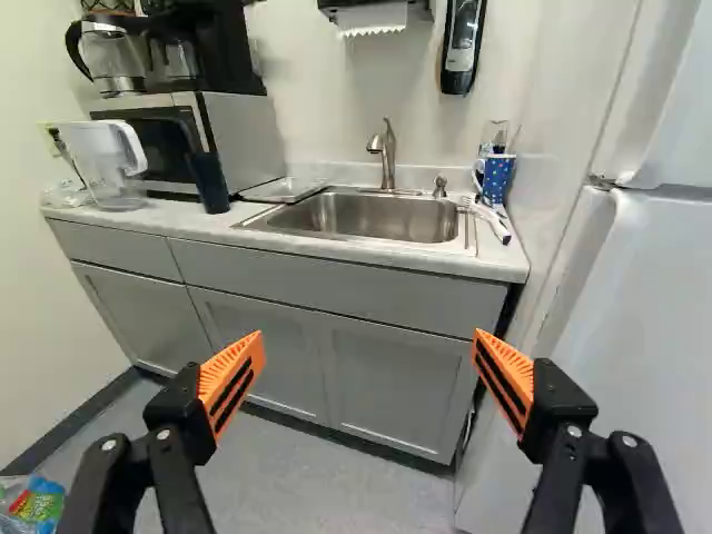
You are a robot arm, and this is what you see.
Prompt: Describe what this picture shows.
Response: Two orange-tipped gripper fingers are in front of a small kitchenette with grey cabinets, a metal sink, a microwave and a white refrigerator.

Prompt: What's the camera depth reading for the sink at pixel [373, 217] (cm)? A rough figure will do. Leave out the unit.
Response: 99

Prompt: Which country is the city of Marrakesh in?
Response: Marrakesh is in Morocco.

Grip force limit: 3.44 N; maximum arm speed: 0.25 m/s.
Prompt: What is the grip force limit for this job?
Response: The grip force limit is 3.44 N.

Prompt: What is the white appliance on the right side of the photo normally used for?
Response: Keeping food and drinks cold

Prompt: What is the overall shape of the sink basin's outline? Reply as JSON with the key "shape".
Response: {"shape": "rounded rectangle"}

